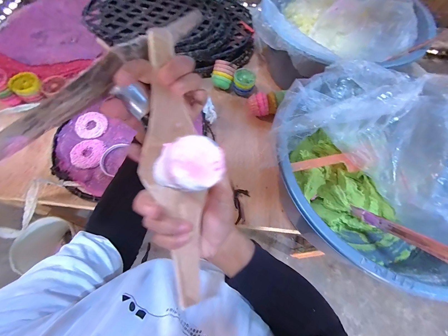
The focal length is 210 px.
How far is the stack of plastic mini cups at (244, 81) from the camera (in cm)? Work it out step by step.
Endpoints: (244, 68), (244, 97)
Actual span ≈ 8.6 cm
Span in the image = 97 - 68 = 29 px
Distance = focal length · actual span / span in the image = 210 · 8.6 / 29 = 62.3 cm
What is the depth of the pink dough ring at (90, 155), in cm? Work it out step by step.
Endpoints: (69, 152), (104, 152)
Actual span ≈ 8.6 cm
Span in the image = 104 - 69 = 35 px
Distance = focal length · actual span / span in the image = 210 · 8.6 / 35 = 51.6 cm
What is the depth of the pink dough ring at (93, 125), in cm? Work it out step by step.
Endpoints: (74, 125), (108, 125)
Actual span ≈ 8.7 cm
Span in the image = 108 - 74 = 34 px
Distance = focal length · actual span / span in the image = 210 · 8.7 / 34 = 53.7 cm
